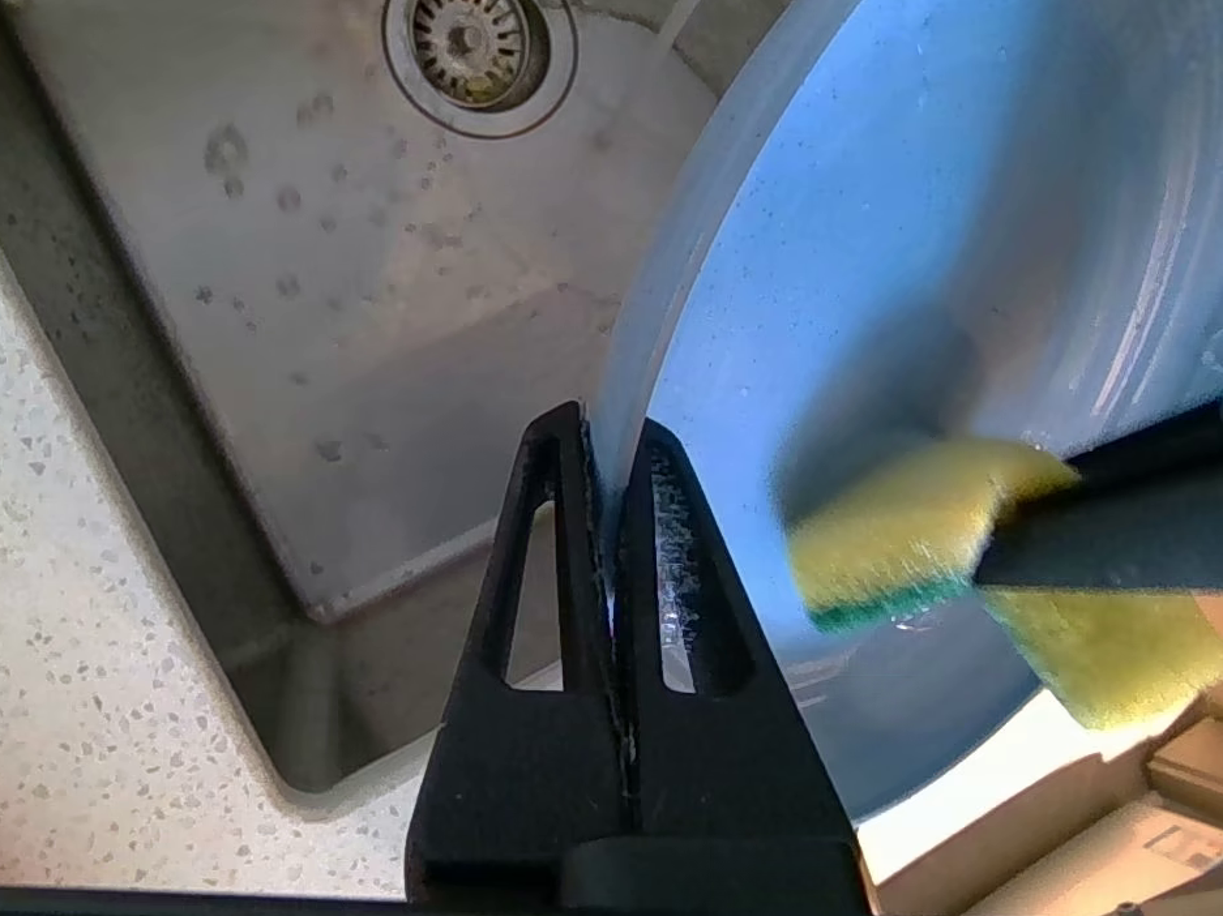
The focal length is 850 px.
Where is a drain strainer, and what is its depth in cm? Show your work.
Location: (479, 46)
Endpoints: (390, 65), (573, 65)
Size in the image = 573 - 390 = 183 px
Real size ≈ 11.4 cm
Depth = focal length * real size / size in the image = 850 * 11.4 / 183 = 53.0 cm
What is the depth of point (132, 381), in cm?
42.3
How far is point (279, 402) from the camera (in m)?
0.474
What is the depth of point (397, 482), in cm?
49.0
